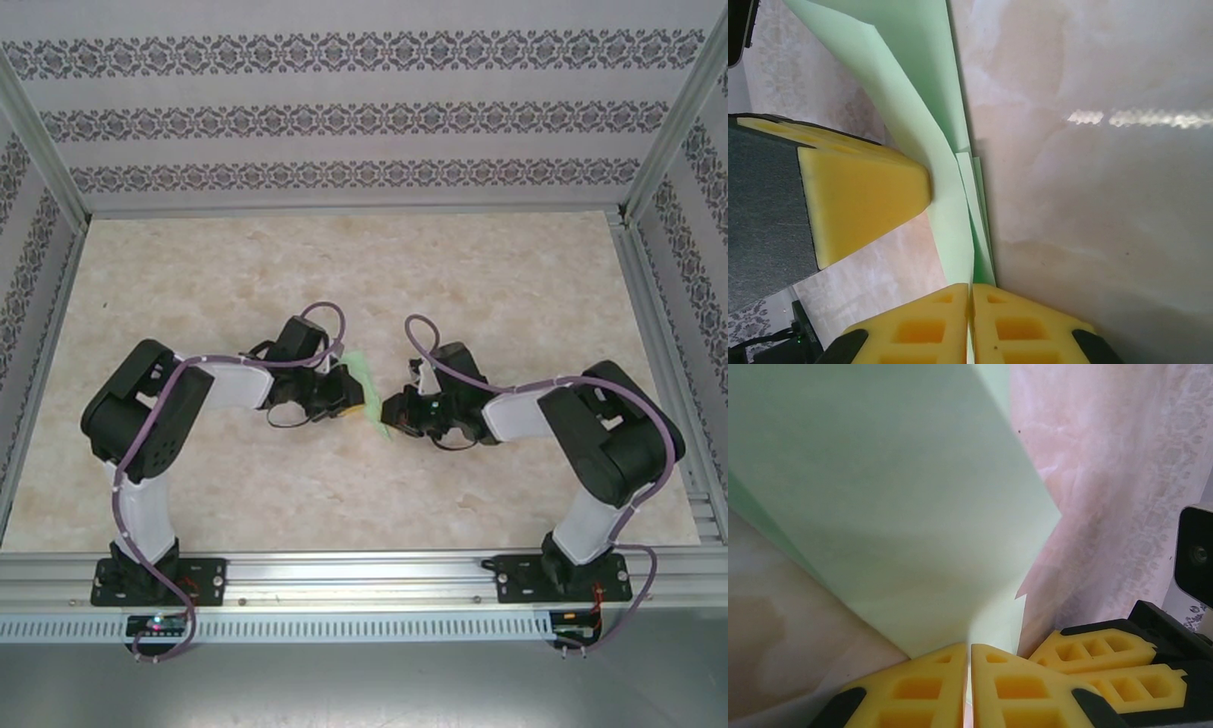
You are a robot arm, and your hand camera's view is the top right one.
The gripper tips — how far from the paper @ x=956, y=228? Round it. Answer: 2cm
